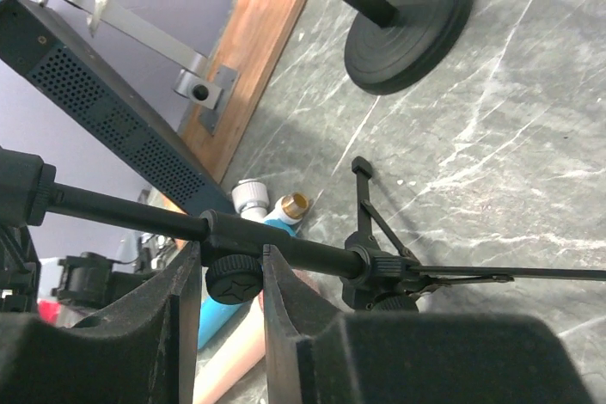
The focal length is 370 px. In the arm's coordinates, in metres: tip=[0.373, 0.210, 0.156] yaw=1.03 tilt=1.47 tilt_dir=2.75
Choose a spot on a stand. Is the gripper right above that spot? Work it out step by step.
Stand: at (136, 214)
Spot straight below the gripper: (374, 288)
Offset right in the image ≈ -0.019 m
Offset up in the image ≈ 0.013 m
Image right, in the arm's axes = (cos(yaw), sin(yaw)) = (cos(1.03), sin(1.03)) = (0.515, 0.857)
Image up, in the arm's axes = (-sin(yaw), cos(yaw)) = (-0.857, 0.515)
Move = offset right · image right + offset up · image up = -0.019 · (0.515, 0.857) + 0.013 · (-0.857, 0.515) = (-0.021, -0.010) m
Goal = tip + move = (0.373, 0.210) + (-0.021, -0.010) = (0.352, 0.200) m
Distance to move = √((-0.021)² + (-0.010)²) = 0.023 m
Lined up (within 0.02 m)? 0.023 ≥ 0.02, so no
